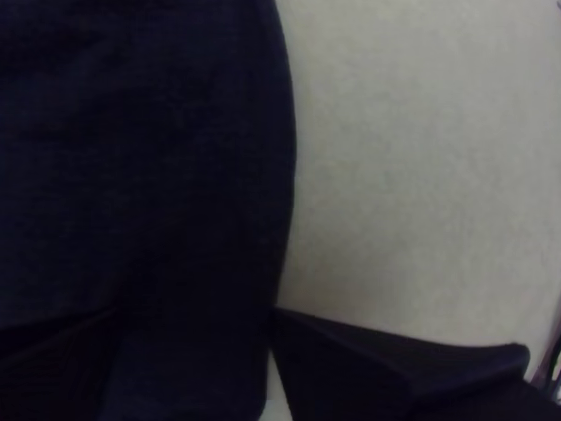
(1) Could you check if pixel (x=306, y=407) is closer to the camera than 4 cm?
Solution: no
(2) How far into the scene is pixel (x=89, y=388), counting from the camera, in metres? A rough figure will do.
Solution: 0.07 m
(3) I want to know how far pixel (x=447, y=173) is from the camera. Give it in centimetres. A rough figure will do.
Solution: 13 cm
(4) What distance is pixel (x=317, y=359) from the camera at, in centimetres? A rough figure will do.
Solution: 8 cm
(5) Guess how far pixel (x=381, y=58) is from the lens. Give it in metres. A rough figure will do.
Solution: 0.12 m
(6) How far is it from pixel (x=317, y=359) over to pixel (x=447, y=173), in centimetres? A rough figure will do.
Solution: 9 cm
